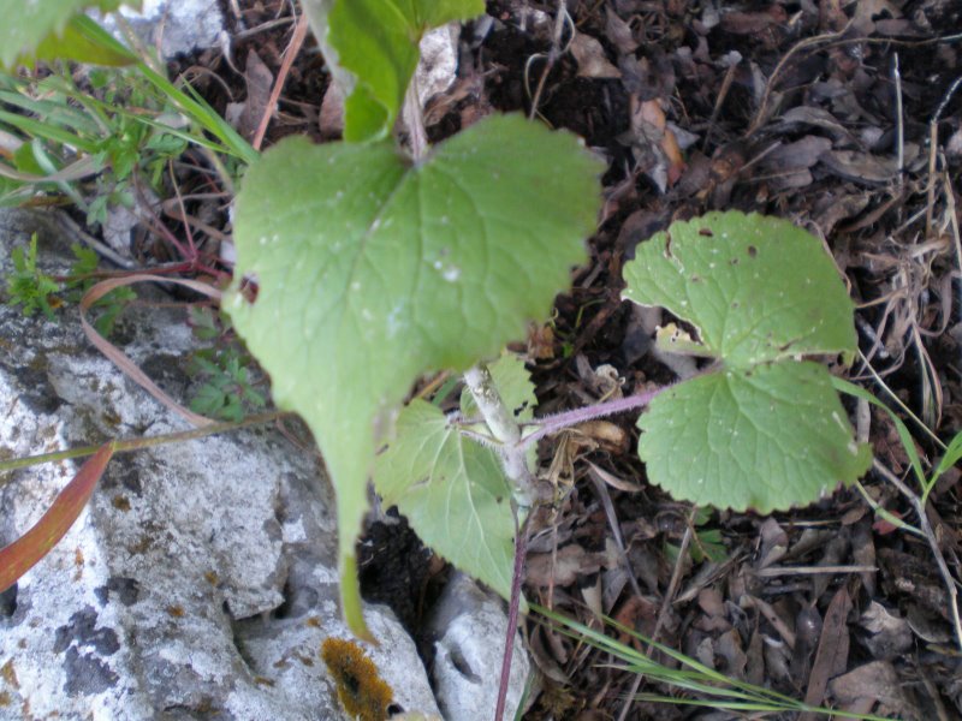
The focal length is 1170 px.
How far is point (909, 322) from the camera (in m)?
0.281
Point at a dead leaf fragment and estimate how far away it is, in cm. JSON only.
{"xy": [255, 95], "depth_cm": 29.8}
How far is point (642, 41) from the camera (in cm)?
30.4
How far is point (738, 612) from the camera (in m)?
0.279
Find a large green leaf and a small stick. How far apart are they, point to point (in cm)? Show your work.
Large green leaf: pixel (398, 274), depth ≈ 17.7 cm
Small stick: pixel (281, 77), depth ≈ 28.4 cm
Difference in the image plane ≈ 6.6 cm
Depth difference = 28.4 - 17.7 = 10.7 cm
Distance = sqrt(difference in the image plane^2 + depth difference^2) = sqrt(6.6^2 + 10.7^2) = 12.6 cm
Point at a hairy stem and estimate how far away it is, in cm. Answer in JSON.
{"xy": [585, 416], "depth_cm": 23.4}
